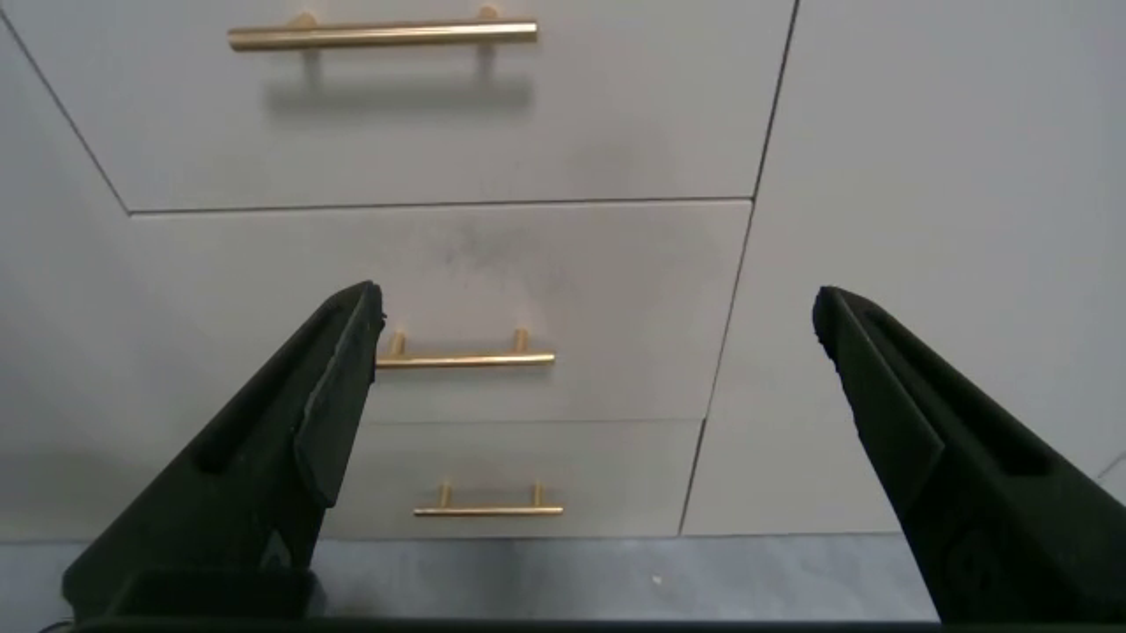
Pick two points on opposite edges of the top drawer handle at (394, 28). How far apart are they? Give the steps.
Real size ≈ 13.7 cm
Edge pixels: (227, 33), (537, 24)
Apparent size = √((537 − 227)² + (33 − 24)²) = 310 px
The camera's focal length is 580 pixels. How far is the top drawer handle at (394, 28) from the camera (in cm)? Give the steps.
Distance = focal length × real size / apparent size = 580 × 13.7 / 310 = 25.6 cm
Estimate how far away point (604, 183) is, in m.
0.330
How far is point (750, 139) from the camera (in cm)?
31.0
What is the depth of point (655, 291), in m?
0.391
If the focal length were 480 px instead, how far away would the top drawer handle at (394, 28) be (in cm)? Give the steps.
Distance = focal length × real size / apparent size = 480 × 13.7 / 310 = 21.2 cm
